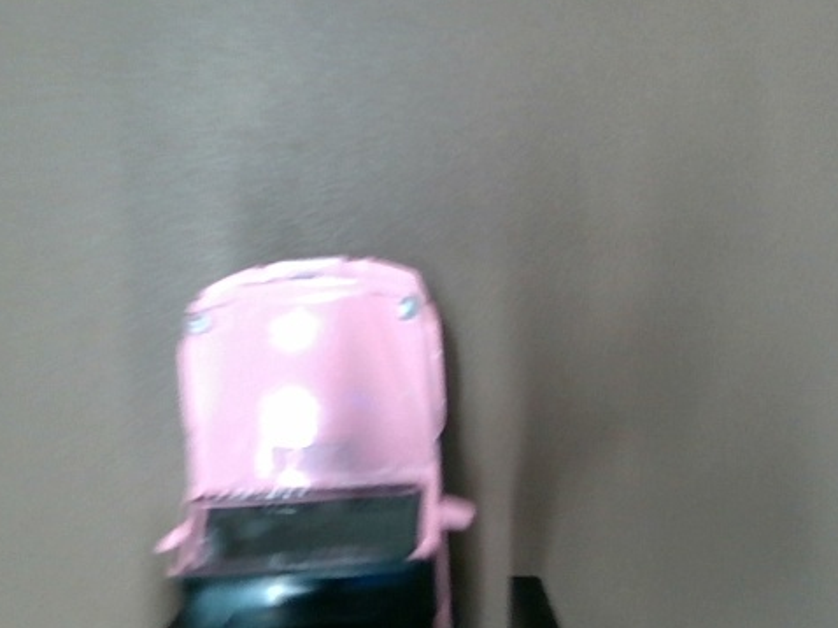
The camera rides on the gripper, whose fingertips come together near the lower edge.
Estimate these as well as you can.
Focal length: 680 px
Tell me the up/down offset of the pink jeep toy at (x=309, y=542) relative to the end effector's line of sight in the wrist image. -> Up by 3.4 cm
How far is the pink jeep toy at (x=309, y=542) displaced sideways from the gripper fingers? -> Left by 0.7 cm
